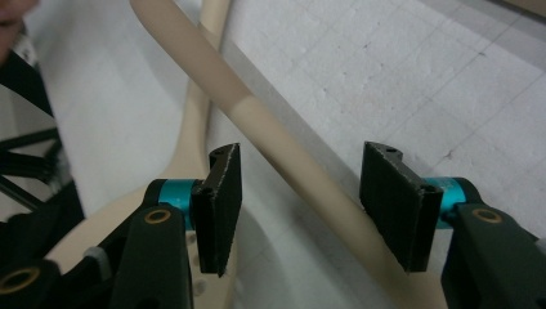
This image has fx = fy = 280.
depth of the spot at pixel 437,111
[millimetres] 106
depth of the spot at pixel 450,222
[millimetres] 68
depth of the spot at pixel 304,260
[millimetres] 117
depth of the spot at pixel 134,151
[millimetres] 183
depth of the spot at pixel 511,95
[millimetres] 96
